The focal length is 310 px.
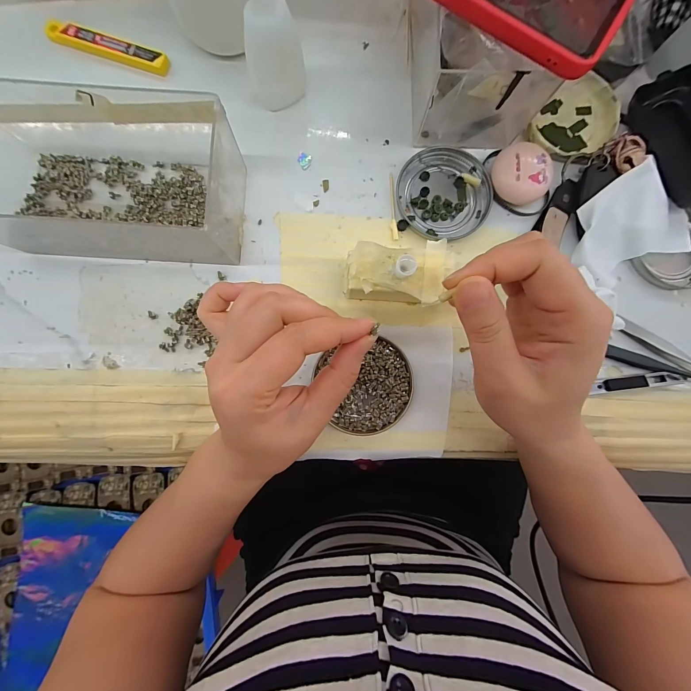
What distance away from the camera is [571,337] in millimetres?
140

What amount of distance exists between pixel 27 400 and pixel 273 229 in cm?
23.3

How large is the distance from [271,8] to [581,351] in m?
0.284

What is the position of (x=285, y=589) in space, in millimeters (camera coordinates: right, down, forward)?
(-40, 162, 205)

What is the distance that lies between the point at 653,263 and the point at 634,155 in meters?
0.090

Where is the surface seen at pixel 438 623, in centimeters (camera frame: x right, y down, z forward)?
(5.4, 16.2, 18.0)

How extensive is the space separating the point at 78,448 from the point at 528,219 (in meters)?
0.414

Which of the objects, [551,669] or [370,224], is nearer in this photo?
[551,669]

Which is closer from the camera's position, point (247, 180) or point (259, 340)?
point (259, 340)

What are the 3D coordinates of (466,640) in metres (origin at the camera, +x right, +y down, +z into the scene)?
(0.067, 0.164, 0.171)

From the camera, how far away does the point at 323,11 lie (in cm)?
27.0

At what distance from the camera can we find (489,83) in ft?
0.684

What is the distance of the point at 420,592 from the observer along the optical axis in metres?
0.197

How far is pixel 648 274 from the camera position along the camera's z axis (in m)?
0.265

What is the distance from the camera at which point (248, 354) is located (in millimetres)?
151

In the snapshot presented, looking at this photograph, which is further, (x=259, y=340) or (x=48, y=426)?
(x=48, y=426)

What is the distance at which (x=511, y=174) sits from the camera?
248mm

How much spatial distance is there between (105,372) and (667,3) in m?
0.574

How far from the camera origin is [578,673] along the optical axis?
0.160m

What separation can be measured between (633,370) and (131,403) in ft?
1.344

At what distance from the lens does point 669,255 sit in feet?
0.897

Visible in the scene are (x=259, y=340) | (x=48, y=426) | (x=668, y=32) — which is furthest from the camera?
(x=668, y=32)

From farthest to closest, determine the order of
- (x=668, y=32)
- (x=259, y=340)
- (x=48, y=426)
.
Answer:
(x=668, y=32), (x=48, y=426), (x=259, y=340)
